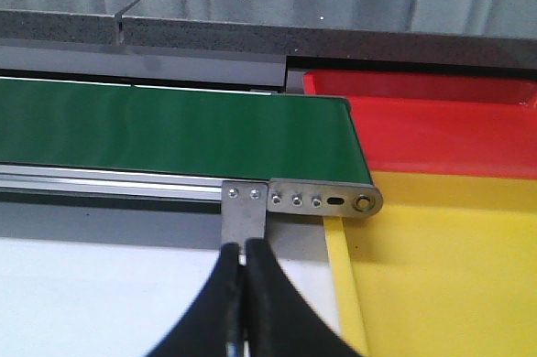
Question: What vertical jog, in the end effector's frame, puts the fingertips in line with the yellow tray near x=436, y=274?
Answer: down: 132 millimetres

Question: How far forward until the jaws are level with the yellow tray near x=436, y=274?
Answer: 189 millimetres

